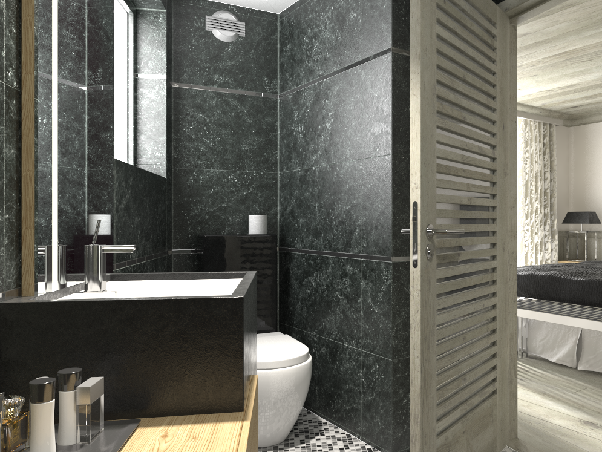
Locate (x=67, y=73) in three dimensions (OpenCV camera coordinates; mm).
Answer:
(-740, -491, 1827)

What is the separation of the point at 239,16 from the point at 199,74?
1.74 feet

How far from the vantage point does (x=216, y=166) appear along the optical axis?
12.5 ft

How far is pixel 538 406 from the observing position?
3.43 m

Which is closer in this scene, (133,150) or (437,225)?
(437,225)

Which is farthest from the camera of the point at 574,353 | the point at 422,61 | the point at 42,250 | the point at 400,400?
the point at 574,353

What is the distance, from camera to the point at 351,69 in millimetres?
3116

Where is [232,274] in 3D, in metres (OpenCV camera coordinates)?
(-0.28, 0.20, 2.28)

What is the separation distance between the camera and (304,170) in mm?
3620

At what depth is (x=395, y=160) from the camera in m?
2.80

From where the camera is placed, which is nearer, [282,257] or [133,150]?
[133,150]

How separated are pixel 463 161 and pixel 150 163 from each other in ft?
6.71

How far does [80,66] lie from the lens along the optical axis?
1.93m

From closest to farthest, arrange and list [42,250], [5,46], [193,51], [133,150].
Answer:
[5,46]
[42,250]
[133,150]
[193,51]

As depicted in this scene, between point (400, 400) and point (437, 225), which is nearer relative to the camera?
point (437, 225)

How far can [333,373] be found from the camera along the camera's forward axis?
3311 mm

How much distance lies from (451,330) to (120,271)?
153 centimetres

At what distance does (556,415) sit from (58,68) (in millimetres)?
3315

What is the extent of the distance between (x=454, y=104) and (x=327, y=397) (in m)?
2.00

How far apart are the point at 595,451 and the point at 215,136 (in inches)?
121

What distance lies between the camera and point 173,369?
1.52 metres

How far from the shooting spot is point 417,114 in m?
2.09

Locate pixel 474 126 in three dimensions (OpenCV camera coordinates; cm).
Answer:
(86, -50, 254)
